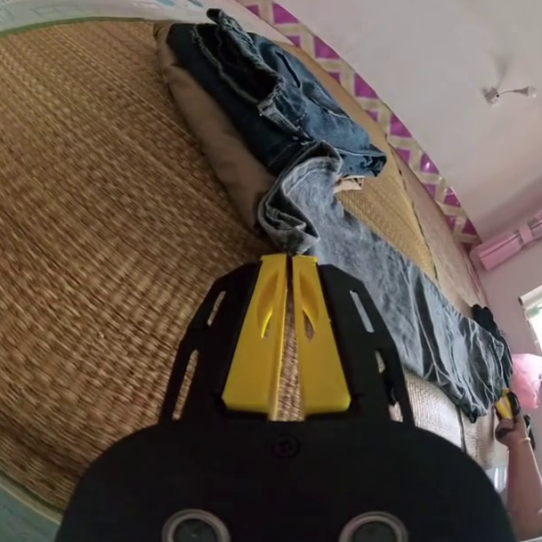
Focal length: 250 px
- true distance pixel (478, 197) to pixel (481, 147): 0.7 m.
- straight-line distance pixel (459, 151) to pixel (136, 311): 3.4 m.
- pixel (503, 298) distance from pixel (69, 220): 3.7 m.
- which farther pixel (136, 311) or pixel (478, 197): Pixel (478, 197).
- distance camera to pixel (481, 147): 2.0 m.
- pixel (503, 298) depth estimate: 2.3 m.
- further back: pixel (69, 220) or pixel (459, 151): Pixel (459, 151).
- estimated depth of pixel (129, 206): 0.3 m.
